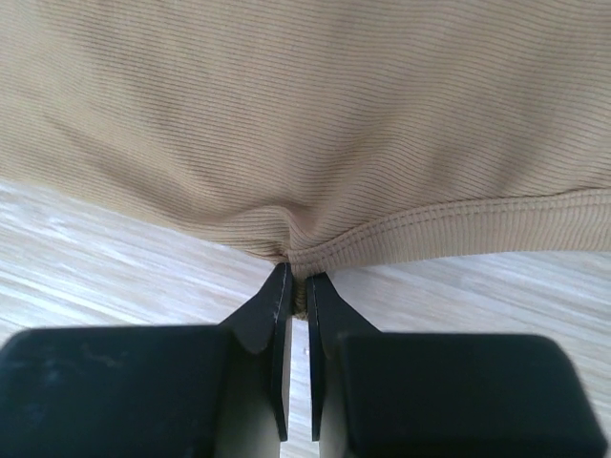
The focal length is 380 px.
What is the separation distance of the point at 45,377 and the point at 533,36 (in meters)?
0.136

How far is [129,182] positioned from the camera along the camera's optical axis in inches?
6.02

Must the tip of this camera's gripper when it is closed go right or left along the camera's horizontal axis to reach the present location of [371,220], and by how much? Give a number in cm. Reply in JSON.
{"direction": "right", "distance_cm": 2.7}

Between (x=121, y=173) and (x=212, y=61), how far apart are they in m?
0.060

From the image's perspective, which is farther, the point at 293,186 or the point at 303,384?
the point at 303,384

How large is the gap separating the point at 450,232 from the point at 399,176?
27mm

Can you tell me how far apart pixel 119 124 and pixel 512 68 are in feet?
0.457

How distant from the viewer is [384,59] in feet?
0.390

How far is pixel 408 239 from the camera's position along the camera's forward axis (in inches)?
5.43

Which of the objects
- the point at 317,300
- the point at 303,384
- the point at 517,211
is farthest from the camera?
the point at 303,384

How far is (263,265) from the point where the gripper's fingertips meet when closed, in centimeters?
1.7

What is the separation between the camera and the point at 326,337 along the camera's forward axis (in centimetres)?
7.6

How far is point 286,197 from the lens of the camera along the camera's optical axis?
144 millimetres

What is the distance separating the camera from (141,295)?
0.175m

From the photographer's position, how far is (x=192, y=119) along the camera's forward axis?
139 mm

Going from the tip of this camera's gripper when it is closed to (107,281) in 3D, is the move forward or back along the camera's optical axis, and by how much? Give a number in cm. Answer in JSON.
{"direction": "forward", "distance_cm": 2.7}

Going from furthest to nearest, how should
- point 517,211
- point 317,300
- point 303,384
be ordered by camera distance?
1. point 303,384
2. point 517,211
3. point 317,300

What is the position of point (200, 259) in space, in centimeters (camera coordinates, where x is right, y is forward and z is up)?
(-4.6, 16.2, -1.3)

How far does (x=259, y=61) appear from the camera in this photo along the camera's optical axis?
0.126 meters

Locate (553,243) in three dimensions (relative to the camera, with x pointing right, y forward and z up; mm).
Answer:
(86, 129, -5)

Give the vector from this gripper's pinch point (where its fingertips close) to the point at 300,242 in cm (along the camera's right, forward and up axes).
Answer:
(0.0, -0.3, 1.2)

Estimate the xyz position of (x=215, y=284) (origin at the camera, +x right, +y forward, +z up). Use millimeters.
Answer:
(-40, 165, -25)

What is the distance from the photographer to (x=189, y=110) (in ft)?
0.451

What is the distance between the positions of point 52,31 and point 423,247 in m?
0.157

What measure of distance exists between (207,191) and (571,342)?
0.155m

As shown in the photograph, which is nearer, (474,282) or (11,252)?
(474,282)
